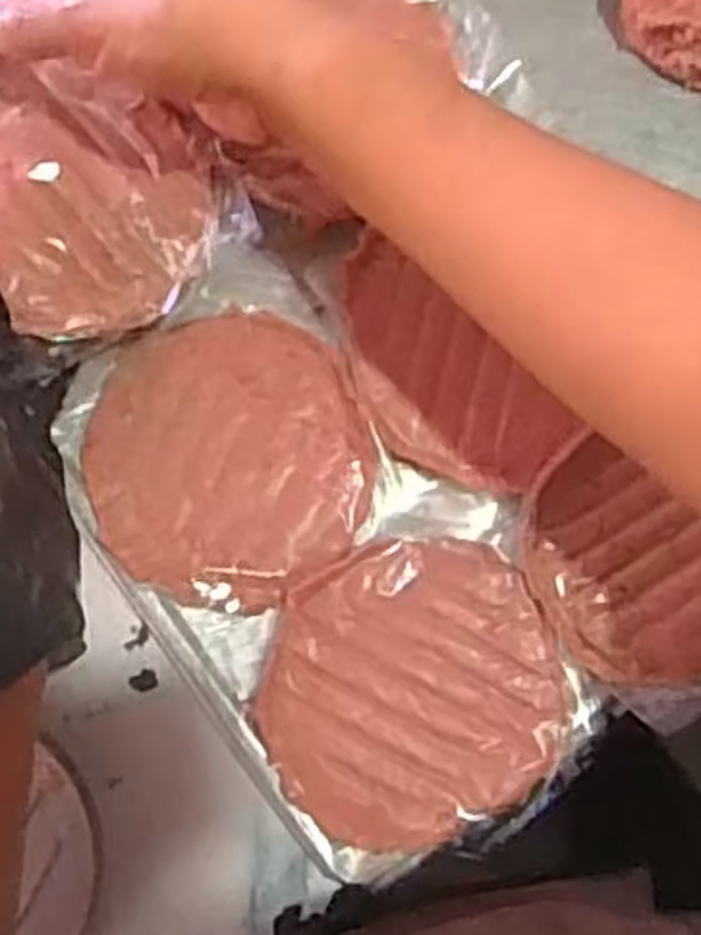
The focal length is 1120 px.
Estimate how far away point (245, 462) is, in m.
0.415
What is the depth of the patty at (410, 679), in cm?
41.8
